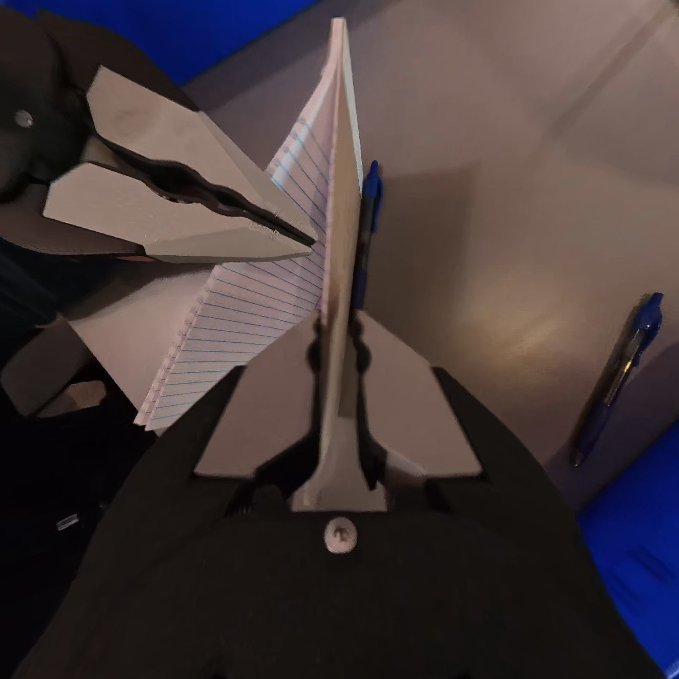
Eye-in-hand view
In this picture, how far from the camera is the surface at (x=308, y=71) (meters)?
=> Roughly 0.241 m from the viewpoint.
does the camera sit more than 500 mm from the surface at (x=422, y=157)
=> No.
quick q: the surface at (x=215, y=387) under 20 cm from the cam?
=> Yes.
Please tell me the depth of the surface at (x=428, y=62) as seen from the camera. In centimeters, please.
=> About 22.8 cm from the camera.
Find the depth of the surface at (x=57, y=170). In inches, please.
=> About 4.6 in.
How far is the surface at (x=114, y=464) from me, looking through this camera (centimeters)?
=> The depth is 34.8 cm.
